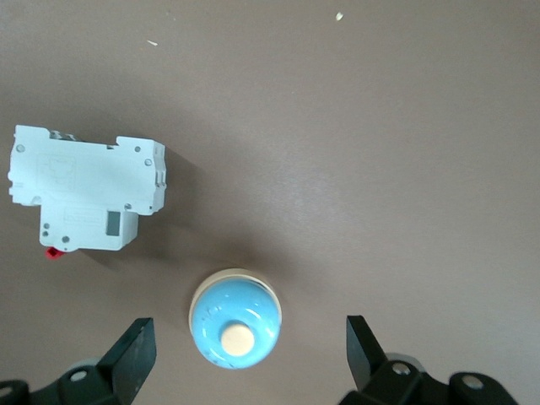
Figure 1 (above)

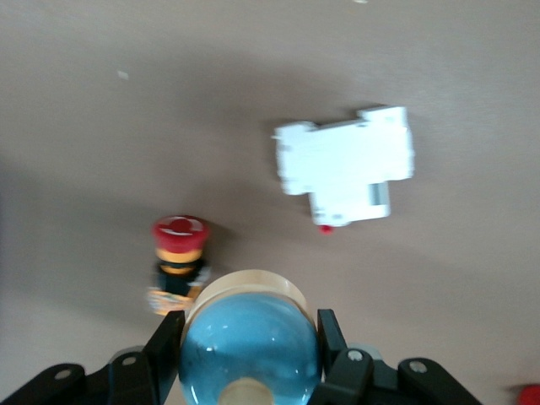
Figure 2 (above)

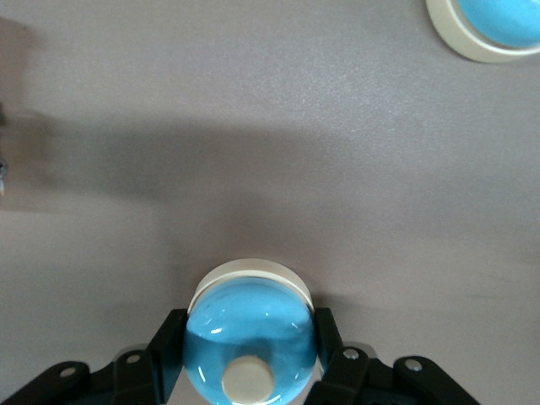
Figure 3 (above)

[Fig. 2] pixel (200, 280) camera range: 26.0 centimetres
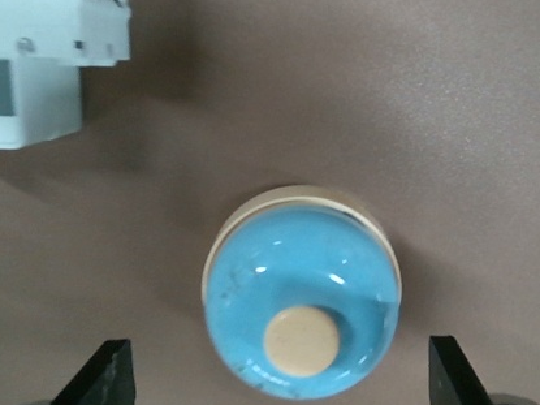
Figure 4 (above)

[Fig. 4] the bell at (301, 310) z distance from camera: 13.6 centimetres
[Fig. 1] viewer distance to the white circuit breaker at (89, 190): 18.2 centimetres
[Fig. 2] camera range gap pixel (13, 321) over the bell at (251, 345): 20.5 centimetres
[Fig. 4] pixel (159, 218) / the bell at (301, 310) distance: 6.2 centimetres
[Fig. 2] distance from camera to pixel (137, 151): 24.8 centimetres
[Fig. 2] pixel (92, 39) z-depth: 22.6 centimetres
